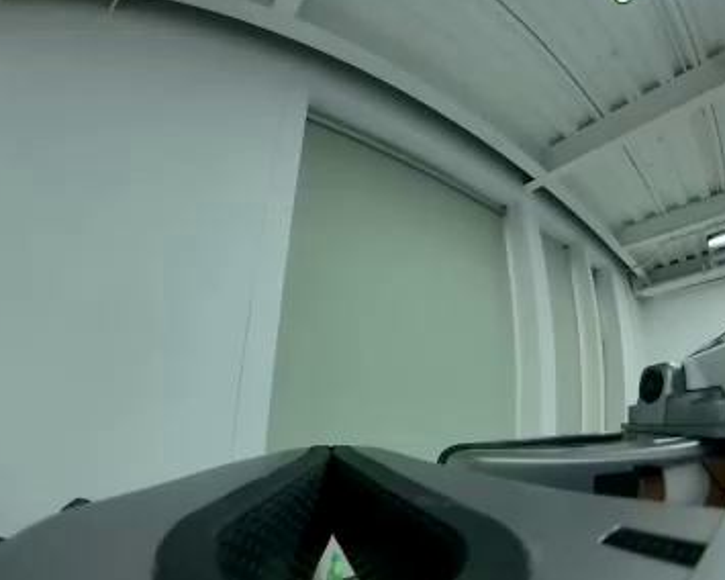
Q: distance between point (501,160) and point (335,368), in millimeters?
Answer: ~1816 millimeters.
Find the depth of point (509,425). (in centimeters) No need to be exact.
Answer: ~167 centimeters.
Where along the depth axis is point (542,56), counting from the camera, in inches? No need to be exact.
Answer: ~53 inches.
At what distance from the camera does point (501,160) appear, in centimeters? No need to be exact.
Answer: ~200 centimeters.
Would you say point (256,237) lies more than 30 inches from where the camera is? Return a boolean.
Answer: True
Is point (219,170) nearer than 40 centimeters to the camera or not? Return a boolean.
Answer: False
